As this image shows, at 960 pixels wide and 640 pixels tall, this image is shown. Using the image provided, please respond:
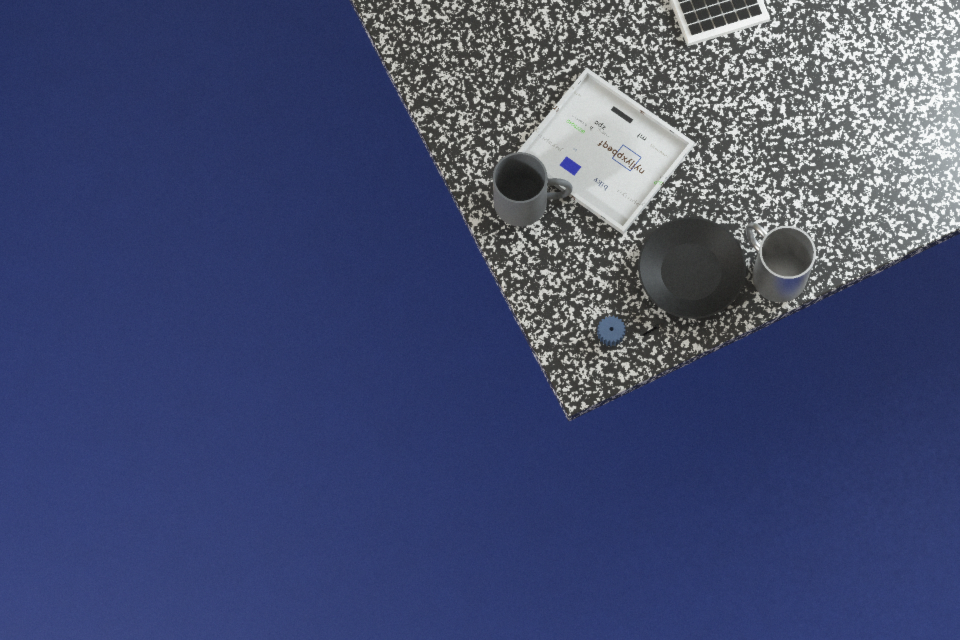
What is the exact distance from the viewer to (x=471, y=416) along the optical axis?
13.279 feet

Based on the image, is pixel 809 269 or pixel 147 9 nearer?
pixel 809 269

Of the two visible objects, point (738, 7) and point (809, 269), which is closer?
point (809, 269)

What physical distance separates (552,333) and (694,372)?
968 millimetres

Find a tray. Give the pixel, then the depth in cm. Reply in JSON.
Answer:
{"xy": [607, 149], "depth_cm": 322.7}

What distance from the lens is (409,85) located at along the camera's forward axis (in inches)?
128.66

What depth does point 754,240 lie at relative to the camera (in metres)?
3.146

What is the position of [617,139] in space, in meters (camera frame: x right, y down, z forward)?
(0.202, -0.266, 3.231)

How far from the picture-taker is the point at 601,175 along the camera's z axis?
321.5 cm

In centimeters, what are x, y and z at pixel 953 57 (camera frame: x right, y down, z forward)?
(70.4, -39.0, 326.4)

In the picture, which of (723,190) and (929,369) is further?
(929,369)

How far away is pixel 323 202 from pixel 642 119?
108.7 cm

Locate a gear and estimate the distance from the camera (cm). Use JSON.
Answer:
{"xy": [611, 331], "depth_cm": 312.3}

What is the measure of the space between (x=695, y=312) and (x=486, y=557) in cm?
98.8

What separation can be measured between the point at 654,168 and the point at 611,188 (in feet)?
0.232

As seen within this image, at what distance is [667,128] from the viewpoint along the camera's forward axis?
126.97 inches

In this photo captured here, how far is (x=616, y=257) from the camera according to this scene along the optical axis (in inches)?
125.13

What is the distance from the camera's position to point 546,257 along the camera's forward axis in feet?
10.435

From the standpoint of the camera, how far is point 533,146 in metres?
3.231
